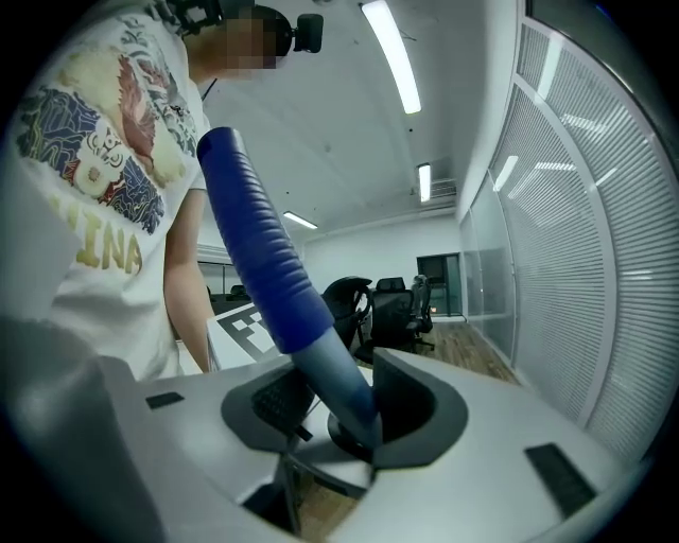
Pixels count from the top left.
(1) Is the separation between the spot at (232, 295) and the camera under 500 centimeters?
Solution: yes
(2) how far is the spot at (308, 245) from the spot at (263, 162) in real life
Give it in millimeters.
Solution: 3370 millimeters
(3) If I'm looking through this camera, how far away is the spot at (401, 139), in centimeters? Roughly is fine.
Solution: 234 centimeters
